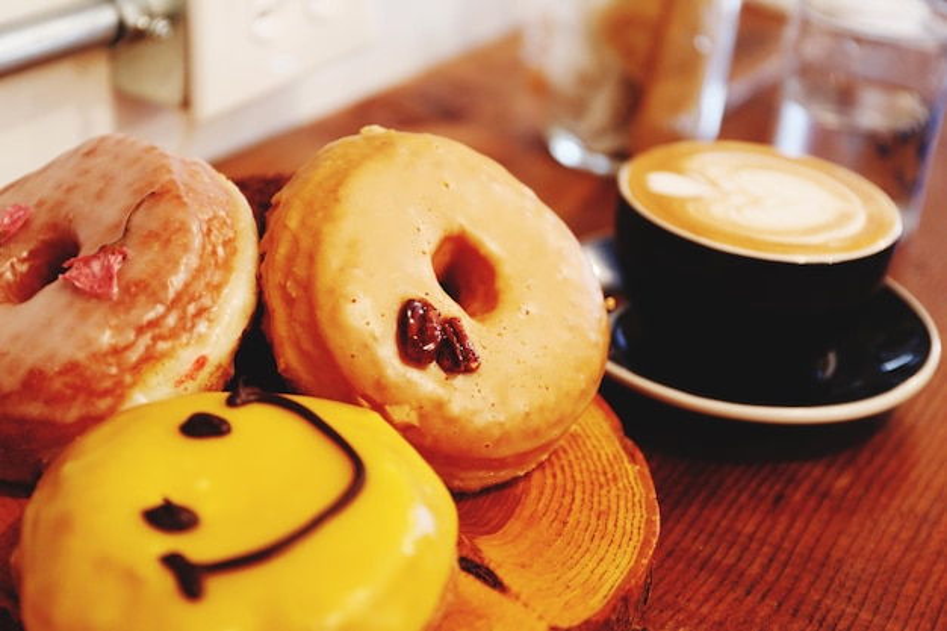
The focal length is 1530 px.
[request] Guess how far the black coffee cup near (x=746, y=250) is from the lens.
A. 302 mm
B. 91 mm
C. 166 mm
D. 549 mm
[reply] D.
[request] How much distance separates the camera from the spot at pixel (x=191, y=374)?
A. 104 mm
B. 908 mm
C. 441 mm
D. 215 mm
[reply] C.
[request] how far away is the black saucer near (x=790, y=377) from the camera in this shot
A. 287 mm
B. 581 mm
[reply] B.
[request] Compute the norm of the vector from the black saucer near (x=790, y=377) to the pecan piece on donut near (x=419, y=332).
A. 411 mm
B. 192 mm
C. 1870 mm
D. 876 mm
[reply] B.
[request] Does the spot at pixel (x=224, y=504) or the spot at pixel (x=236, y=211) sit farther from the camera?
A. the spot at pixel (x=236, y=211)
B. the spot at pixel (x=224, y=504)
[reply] A.
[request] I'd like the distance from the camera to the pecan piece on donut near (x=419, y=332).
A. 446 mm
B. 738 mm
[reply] A.
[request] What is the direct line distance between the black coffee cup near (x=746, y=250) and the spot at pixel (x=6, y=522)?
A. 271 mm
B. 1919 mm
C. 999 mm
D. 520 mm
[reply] A.
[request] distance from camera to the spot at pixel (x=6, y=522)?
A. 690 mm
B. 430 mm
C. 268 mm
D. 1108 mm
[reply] B.
